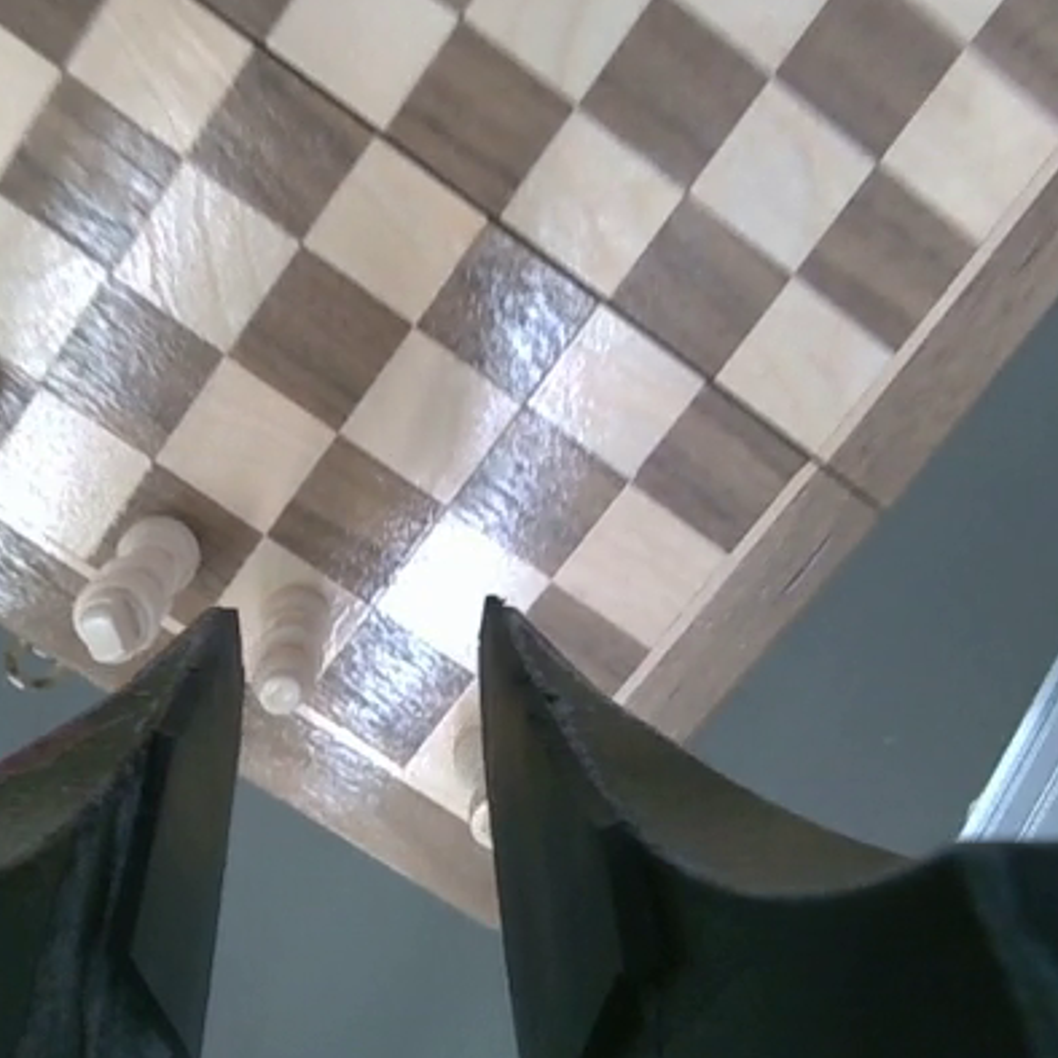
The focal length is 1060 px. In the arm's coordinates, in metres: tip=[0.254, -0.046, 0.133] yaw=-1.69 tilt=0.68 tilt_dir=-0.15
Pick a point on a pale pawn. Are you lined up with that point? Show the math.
Pale pawn: at (124, 605)
Where the gripper would land, going straight down: (355, 495)
Offset right in the image ≈ -0.044 m
Offset up in the image ≈ -0.012 m
Image right, in the arm's axes = (cos(yaw), sin(yaw)) = (cos(-1.69), sin(-1.69)) = (-0.119, -0.993)
Image up, in the arm's axes = (-sin(yaw), cos(yaw)) = (0.993, -0.119)
Move = offset right × image right + offset up × image up = -0.044 × (-0.119, -0.993) + (-0.012) × (0.993, -0.119) = (-0.007, 0.045) m
New position = tip + move = (0.254, -0.046) + (-0.007, 0.045) = (0.247, -0.001) m
Length of the move = √((-0.007)² + 0.045²) = 0.046 m
Lined up (within 0.02 m)? 0.046 ≥ 0.02, so no
